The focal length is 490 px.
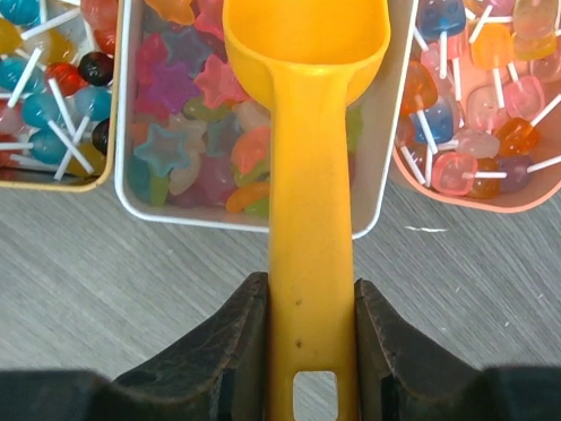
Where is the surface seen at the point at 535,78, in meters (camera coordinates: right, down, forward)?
(0.129, -0.067, 0.238)

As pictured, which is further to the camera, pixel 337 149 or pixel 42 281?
pixel 42 281

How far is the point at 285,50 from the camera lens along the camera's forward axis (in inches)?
6.38

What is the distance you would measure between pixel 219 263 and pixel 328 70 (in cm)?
12.7

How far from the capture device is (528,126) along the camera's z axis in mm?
239

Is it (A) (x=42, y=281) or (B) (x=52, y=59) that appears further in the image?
(A) (x=42, y=281)

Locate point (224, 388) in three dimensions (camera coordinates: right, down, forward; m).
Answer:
(-0.008, 0.027, 0.075)

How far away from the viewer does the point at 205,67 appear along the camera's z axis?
209 millimetres

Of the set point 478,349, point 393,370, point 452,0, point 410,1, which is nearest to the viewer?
point 393,370

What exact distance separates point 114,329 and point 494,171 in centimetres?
20.1

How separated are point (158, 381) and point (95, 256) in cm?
17.6

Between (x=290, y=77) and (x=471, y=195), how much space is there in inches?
4.99

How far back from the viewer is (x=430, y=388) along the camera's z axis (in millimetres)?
65

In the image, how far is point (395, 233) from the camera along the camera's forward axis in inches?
10.19

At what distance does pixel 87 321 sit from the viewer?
239 mm

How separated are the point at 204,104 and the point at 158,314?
0.343 feet

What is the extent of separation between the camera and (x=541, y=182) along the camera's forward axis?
22.8 cm

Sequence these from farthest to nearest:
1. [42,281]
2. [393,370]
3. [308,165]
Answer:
1. [42,281]
2. [308,165]
3. [393,370]

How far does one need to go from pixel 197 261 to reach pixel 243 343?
153mm

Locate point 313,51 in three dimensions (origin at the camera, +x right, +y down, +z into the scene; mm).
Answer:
(11, -52, 161)

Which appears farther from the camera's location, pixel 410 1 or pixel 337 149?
pixel 410 1

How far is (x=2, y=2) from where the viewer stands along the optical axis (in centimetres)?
19.7

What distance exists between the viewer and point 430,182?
223 mm
